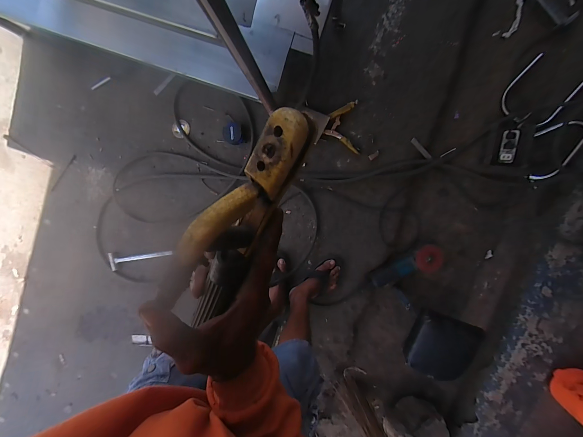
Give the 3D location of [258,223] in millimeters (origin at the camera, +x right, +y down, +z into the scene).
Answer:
(-27, 4, 217)

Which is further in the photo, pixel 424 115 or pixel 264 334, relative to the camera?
pixel 264 334

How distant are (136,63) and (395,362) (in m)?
1.56

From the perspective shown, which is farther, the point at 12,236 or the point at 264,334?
the point at 12,236

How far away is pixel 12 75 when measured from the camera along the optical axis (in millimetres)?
1070

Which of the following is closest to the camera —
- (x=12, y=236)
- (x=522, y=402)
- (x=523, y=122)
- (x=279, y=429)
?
(x=279, y=429)

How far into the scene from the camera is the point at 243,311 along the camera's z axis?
22.4 cm

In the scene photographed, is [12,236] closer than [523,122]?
No

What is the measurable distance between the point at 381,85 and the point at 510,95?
1.409 feet

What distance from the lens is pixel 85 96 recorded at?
1028mm

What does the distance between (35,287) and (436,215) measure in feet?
5.76

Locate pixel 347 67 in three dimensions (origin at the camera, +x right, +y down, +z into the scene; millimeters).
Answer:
(196, -529, 917)

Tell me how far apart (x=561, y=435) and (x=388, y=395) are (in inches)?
25.03

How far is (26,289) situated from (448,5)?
6.584ft

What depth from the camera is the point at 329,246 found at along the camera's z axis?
1.01 metres

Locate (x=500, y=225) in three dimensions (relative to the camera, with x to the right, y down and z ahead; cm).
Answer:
(79.4, 2.6, 99.6)

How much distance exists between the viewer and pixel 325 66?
92.7 cm

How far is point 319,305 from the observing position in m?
1.02

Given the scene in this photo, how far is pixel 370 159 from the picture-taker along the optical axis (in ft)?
3.11

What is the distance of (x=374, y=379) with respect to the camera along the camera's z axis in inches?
44.35

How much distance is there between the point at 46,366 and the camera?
4.051ft

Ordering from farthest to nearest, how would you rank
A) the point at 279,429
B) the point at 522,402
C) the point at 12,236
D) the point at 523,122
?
the point at 12,236 > the point at 522,402 > the point at 523,122 > the point at 279,429

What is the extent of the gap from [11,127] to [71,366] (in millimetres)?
1077
